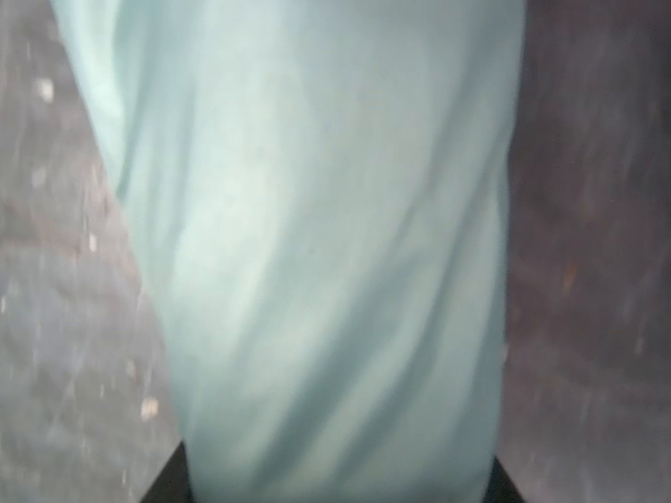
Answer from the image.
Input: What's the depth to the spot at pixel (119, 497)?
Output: 13.3 centimetres
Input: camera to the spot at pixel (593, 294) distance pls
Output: 9.8 centimetres
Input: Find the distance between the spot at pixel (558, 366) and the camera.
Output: 10.5 centimetres
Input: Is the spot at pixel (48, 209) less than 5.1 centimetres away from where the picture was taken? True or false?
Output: False
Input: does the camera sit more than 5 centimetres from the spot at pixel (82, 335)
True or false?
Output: True
